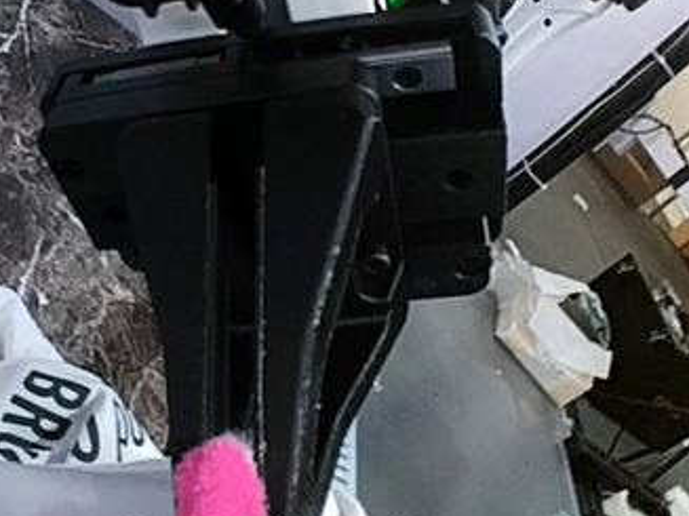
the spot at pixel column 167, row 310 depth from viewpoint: 119 mm
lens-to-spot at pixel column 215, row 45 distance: 150 mm
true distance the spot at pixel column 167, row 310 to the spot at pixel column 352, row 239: 34 mm
